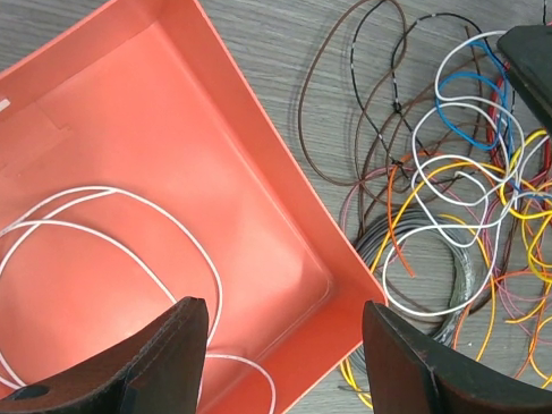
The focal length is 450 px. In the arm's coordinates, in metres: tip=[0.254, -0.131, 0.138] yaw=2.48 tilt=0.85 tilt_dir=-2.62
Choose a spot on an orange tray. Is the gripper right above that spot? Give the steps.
Orange tray: pixel (137, 102)
Where the gripper would land: (201, 266)
Gap right in the image: about -0.033 m
Gap up in the image: about 0.090 m
Image right, in the arm's axes = (cos(yaw), sin(yaw)) = (cos(2.48), sin(2.48)) = (-0.789, 0.614)
Image up, in the arm's axes = (-sin(yaw), cos(yaw)) = (-0.614, -0.789)
Move = gap right * image right + gap up * image up = -0.033 * (-0.789, 0.614) + 0.090 * (-0.614, -0.789) = (-0.029, -0.091) m
Target = tip + move = (0.254, -0.131) + (-0.029, -0.091) = (0.225, -0.222) m
Length of the move = sqrt((-0.029)^2 + (-0.091)^2) = 0.096 m
Lined up (within 0.02 m)? 0.096 >= 0.02, so no
